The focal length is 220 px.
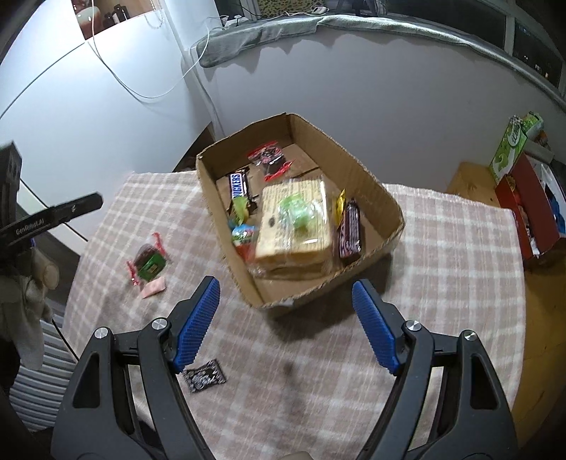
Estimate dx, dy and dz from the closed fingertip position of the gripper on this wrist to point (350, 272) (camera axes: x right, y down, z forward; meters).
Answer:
(0.057, 0.007, 0.054)

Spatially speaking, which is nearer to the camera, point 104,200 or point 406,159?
point 104,200

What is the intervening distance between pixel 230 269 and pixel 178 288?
0.126 meters

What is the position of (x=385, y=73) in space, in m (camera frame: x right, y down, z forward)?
(0.282, -0.422, 0.455)

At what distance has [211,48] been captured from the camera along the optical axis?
0.495 meters

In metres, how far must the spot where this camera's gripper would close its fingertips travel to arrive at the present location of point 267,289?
0.114

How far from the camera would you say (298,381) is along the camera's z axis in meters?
0.177

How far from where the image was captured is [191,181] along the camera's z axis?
0.369 m

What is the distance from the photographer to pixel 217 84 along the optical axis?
622 millimetres

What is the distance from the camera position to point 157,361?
52 mm

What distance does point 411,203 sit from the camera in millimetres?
261

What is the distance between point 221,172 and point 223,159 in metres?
0.023

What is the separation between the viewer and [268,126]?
1.080ft

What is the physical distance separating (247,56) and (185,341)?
72.0 centimetres

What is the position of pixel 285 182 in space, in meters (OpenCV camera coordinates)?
(0.002, -0.052, 0.272)

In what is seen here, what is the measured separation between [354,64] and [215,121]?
22.02 inches

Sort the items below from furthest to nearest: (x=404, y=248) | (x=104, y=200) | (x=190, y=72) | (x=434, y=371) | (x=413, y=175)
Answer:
(x=413, y=175), (x=190, y=72), (x=104, y=200), (x=404, y=248), (x=434, y=371)

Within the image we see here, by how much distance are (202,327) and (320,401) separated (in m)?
0.164

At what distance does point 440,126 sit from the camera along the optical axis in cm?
51.9

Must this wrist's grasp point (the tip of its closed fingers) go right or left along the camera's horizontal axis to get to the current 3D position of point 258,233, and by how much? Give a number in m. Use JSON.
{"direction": "left", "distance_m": 0.029}

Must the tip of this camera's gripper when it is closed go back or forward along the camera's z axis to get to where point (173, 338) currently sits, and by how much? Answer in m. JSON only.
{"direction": "back", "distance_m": 0.063}

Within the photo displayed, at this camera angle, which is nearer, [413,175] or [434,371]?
[434,371]

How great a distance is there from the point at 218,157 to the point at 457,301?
0.390 metres

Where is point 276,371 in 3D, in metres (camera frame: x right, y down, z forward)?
(-0.008, 0.151, 0.187)

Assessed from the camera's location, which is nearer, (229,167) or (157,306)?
(157,306)

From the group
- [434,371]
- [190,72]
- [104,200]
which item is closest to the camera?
[434,371]

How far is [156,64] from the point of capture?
0.439 meters
